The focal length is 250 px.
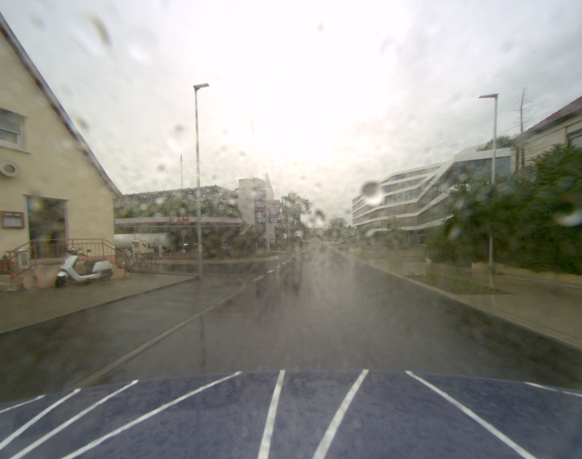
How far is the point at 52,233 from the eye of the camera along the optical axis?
9213mm

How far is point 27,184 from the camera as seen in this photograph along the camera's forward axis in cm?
779

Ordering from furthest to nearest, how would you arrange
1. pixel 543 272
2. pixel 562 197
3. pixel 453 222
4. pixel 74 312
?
1. pixel 453 222
2. pixel 543 272
3. pixel 562 197
4. pixel 74 312

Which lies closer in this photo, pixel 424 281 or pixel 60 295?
pixel 60 295

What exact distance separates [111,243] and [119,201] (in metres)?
1.83

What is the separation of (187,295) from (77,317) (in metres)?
2.86

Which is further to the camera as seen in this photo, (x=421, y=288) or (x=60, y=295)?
(x=421, y=288)

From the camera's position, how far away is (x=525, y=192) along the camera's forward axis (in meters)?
8.89

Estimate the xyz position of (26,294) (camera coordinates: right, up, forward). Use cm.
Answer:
(-747, -185, 656)

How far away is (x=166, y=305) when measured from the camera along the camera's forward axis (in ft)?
20.6

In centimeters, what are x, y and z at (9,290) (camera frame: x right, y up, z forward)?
(-763, -167, 628)

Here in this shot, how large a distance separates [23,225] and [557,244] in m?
17.3

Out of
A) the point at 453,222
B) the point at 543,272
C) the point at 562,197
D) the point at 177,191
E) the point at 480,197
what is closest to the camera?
the point at 562,197

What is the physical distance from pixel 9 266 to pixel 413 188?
8795cm

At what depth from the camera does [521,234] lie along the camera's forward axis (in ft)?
30.6

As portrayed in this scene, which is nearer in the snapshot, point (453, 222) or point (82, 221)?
point (82, 221)

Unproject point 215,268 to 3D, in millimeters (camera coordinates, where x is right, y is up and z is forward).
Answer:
(-8347, -4314, 26440)

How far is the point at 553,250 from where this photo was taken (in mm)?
8407

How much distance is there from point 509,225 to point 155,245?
37580 millimetres

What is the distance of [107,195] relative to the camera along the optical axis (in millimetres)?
10229

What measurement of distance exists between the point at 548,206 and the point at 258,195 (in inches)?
2568

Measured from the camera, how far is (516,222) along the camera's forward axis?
30.4 ft

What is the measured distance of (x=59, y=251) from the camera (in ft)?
28.6
